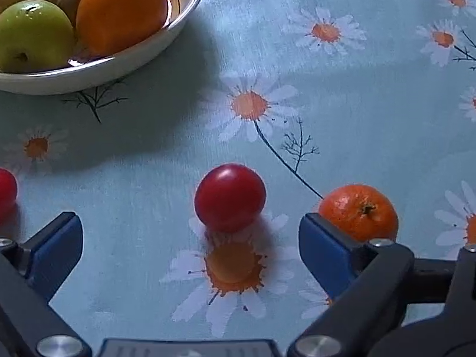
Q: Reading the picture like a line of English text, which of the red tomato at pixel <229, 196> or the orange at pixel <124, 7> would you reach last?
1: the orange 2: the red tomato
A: 2
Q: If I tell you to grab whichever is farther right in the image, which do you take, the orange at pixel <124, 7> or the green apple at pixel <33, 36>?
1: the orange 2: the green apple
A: 1
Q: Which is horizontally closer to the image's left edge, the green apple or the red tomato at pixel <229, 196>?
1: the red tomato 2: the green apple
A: 2
